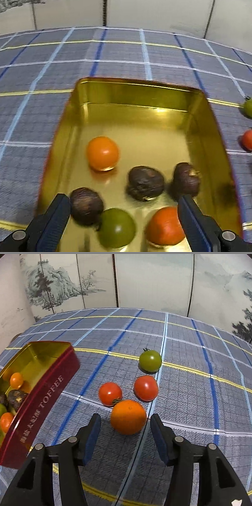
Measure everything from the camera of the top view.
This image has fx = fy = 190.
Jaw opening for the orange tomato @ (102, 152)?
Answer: 1.4in
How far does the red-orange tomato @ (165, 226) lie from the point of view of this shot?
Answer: 6.0in
